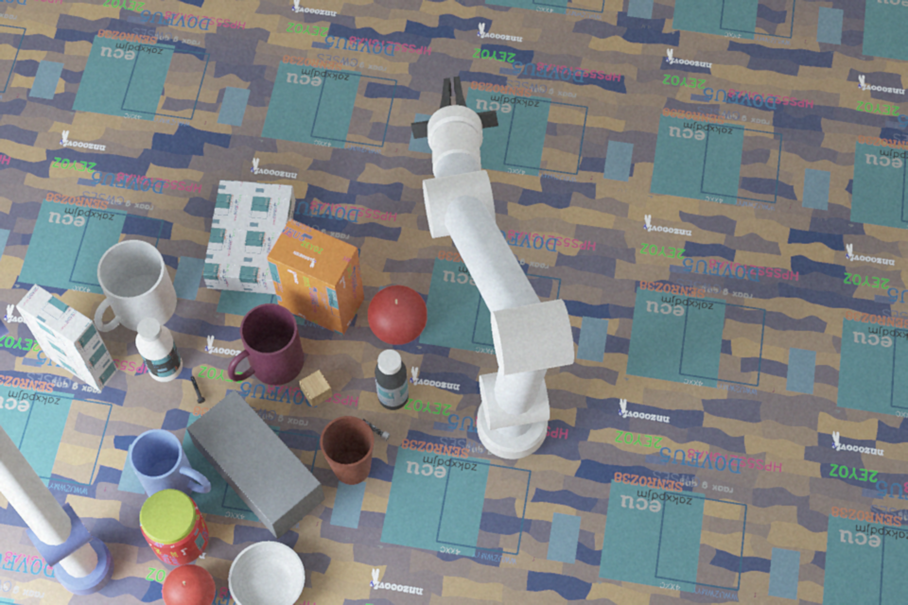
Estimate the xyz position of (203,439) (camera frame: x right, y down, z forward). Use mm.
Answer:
(-332, 181, 2106)

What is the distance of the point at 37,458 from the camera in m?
2.168

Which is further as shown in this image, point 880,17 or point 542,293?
point 880,17

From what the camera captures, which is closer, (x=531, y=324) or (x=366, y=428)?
(x=531, y=324)

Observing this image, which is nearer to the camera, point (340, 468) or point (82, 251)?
point (340, 468)

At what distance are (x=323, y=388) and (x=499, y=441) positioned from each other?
0.254 m

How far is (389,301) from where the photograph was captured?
7.155 feet

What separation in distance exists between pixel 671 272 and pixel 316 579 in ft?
2.192

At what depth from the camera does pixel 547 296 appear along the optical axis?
2.266 meters

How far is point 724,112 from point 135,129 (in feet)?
2.915

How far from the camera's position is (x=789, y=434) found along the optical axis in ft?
7.136

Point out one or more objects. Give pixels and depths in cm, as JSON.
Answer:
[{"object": "mug", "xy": [134, 279], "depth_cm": 227.7}]

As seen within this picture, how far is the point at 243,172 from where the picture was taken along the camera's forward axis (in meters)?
2.355

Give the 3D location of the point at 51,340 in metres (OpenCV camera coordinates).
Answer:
(-0.539, 0.051, 2.124)

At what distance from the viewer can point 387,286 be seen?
7.265ft

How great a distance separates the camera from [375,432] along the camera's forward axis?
2175mm

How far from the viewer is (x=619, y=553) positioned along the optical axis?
2.106 m

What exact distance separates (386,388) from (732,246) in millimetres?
560
